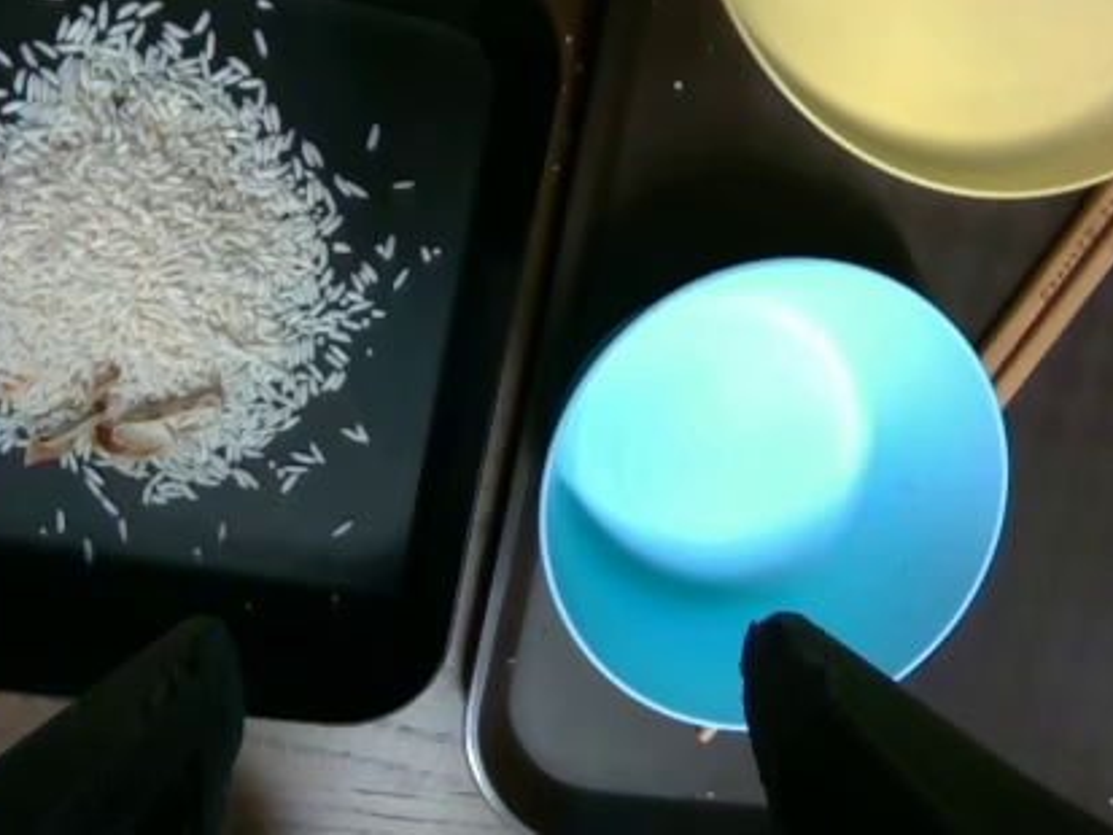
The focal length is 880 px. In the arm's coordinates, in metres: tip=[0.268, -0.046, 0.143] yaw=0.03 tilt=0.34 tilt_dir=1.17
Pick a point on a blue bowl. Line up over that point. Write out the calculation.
Blue bowl: pixel (777, 480)
Going straight down, the gripper lands at: (402, 394)
Error right in the image ~ 0.110 m
Error up in the image ~ -0.028 m
Image right, in the arm's axes = (cos(yaw), sin(yaw)) = (cos(0.03), sin(0.03)) = (1.000, 0.030)
Image up, in the arm's axes = (-sin(yaw), cos(yaw)) = (-0.030, 1.000)
Move = error right * image right + error up * image up = 0.110 * (1.000, 0.030) + (-0.028) * (-0.030, 1.000) = (0.111, -0.025) m
Goal = tip + move = (0.268, -0.046) + (0.111, -0.025) = (0.379, -0.071) m
Distance to move = sqrt(0.111**2 + (-0.025)**2) = 0.114 m
Already lined up (within 0.02 m)? 0.114 >= 0.02, so no
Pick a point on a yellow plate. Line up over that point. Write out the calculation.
Yellow plate: pixel (1009, 17)
Going straight down, the gripper lands at: (402, 394)
Error right in the image ~ 0.171 m
Error up in the image ~ 0.107 m
Image right, in the arm's axes = (cos(yaw), sin(yaw)) = (cos(0.03), sin(0.03)) = (1.000, 0.030)
Image up, in the arm's axes = (-sin(yaw), cos(yaw)) = (-0.030, 1.000)
Move = error right * image right + error up * image up = 0.171 * (1.000, 0.030) + 0.107 * (-0.030, 1.000) = (0.168, 0.112) m
Goal = tip + move = (0.268, -0.046) + (0.168, 0.112) = (0.436, 0.066) m
Distance to move = sqrt(0.168**2 + 0.112**2) = 0.202 m
Already lined up (within 0.02 m)? 0.202 >= 0.02, so no
